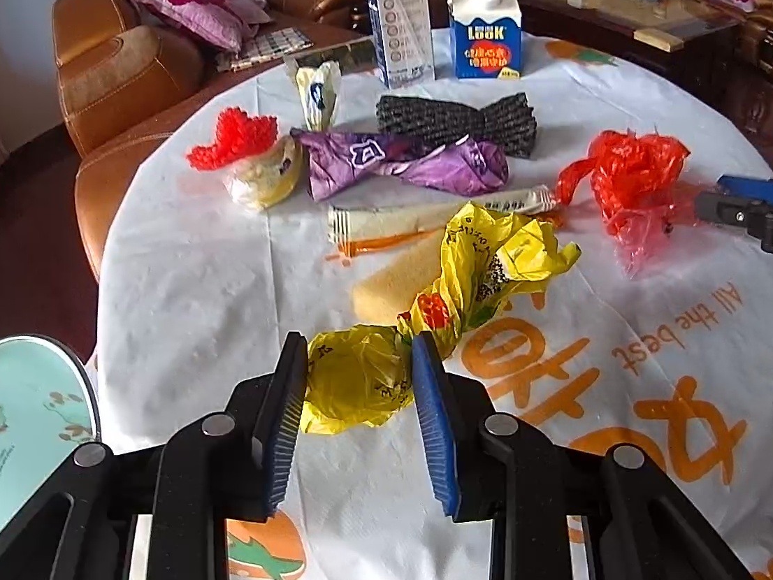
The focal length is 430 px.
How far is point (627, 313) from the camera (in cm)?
19.1
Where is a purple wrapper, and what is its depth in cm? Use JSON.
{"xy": [463, 168], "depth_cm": 26.4}
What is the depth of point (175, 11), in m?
1.23
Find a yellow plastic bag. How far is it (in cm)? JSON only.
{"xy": [498, 256], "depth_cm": 13.9}
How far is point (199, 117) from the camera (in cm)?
42.9
